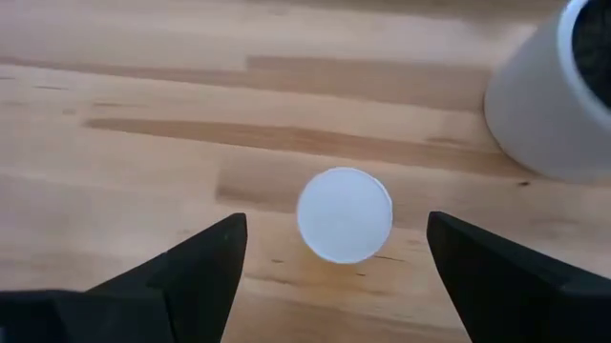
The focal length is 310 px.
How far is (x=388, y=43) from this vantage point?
0.240 metres

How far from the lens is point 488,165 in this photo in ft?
0.720

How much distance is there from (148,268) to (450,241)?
7.9 cm

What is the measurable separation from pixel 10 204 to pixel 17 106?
3.14 inches

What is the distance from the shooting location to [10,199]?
23.2 centimetres

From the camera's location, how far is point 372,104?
23.2 centimetres

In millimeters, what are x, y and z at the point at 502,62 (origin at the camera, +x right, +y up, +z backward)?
(145, 82, -231)

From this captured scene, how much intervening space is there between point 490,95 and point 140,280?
0.236 metres

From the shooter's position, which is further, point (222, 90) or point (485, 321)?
point (222, 90)

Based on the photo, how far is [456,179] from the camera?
21.8cm

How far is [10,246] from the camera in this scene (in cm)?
22.5

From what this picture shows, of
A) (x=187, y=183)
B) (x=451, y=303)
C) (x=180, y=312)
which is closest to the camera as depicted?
(x=180, y=312)

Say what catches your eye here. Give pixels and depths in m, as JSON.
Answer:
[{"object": "upright bottle", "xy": [345, 214], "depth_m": 0.142}, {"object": "white plant pot", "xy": [559, 95], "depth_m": 0.149}]

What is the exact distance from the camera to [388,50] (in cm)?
23.9

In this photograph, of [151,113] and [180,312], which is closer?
[180,312]

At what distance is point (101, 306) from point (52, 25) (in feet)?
1.055

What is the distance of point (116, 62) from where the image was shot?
0.248m

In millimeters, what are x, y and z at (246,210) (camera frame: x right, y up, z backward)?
(-46, -28, -221)
